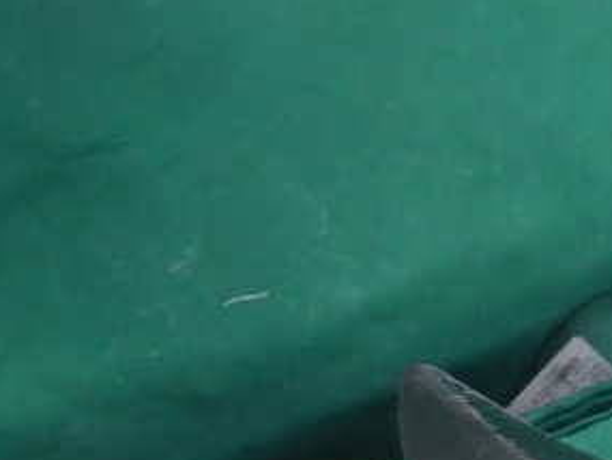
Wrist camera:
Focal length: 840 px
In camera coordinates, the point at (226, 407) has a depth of 252 millimeters.
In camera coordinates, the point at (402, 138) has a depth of 245 millimeters.
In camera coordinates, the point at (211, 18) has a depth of 204 millimeters.
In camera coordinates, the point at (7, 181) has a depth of 194 millimeters.
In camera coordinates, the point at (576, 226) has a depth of 292 millimeters.
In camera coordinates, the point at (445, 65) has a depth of 242 millimeters.
